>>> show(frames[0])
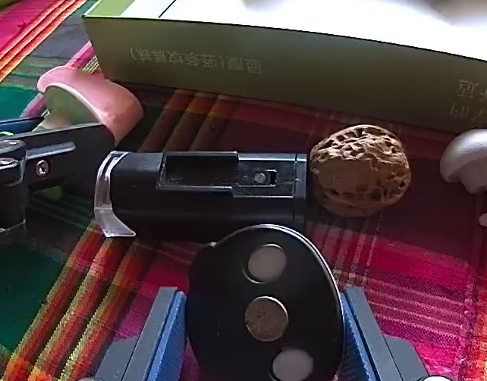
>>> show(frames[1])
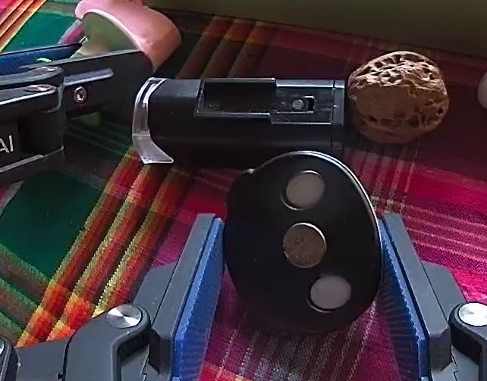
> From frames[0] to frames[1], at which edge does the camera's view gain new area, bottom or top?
bottom
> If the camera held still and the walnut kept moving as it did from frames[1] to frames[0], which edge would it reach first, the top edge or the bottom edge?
the bottom edge
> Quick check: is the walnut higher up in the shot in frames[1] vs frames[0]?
yes
